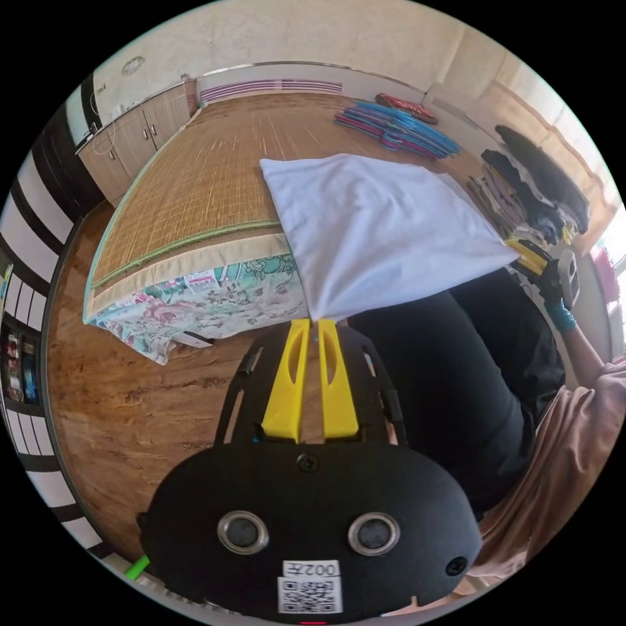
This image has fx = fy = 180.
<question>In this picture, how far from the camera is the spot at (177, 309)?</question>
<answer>around 324 mm</answer>
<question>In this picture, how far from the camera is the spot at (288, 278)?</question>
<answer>around 349 mm</answer>
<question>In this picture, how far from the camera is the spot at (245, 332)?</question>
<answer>around 855 mm</answer>
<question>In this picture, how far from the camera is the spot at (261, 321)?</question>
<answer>around 546 mm</answer>
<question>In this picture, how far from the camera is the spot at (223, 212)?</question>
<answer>around 294 mm</answer>
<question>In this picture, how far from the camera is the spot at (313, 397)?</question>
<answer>around 802 mm</answer>
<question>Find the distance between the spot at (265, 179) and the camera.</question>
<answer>around 343 mm</answer>
